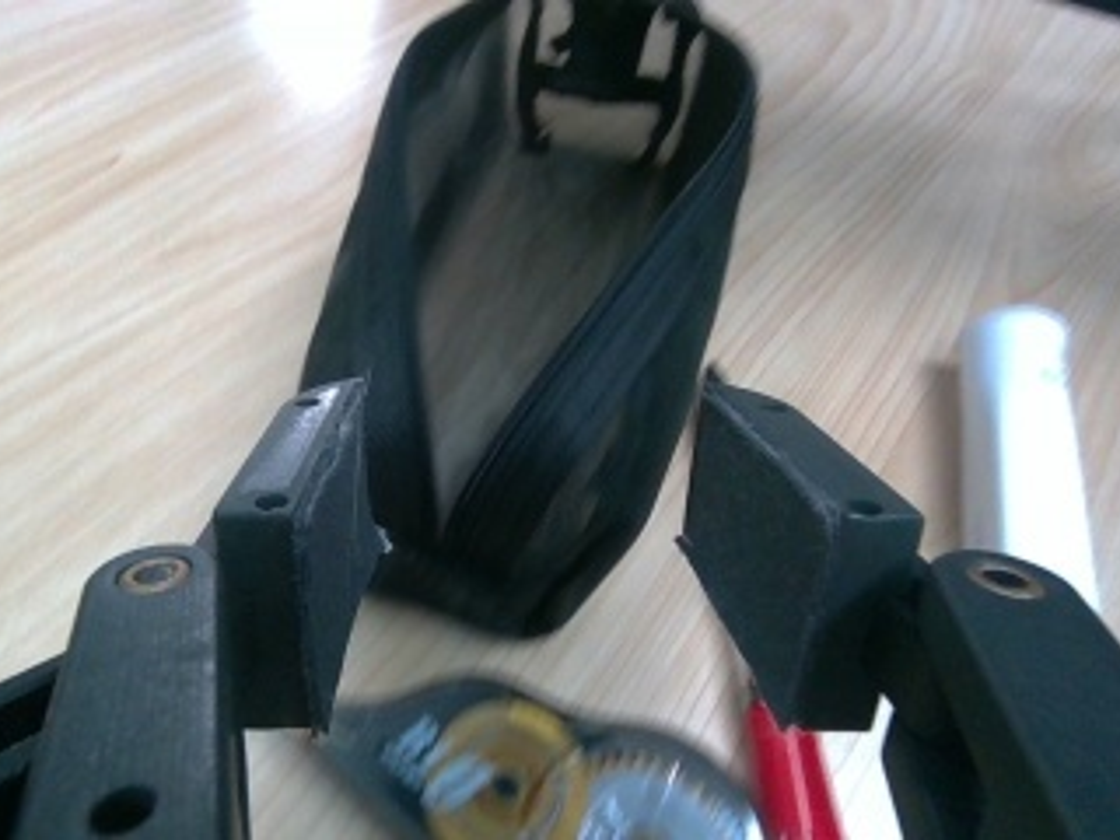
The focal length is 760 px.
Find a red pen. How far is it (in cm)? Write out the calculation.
Location: (792, 792)
Opposite edges: (758, 771), (819, 757)
Apparent size = √((819 - 758)² + (771 - 757)²) = 63 px
True size ≈ 1.2 cm
Depth = focal length · true size / apparent size = 760 · 1.2 / 63 = 14.5 cm
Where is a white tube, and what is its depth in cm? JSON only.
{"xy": [1027, 519], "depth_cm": 17.3}
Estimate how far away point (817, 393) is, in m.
0.219
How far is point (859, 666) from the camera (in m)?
0.076
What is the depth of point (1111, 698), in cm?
5.5
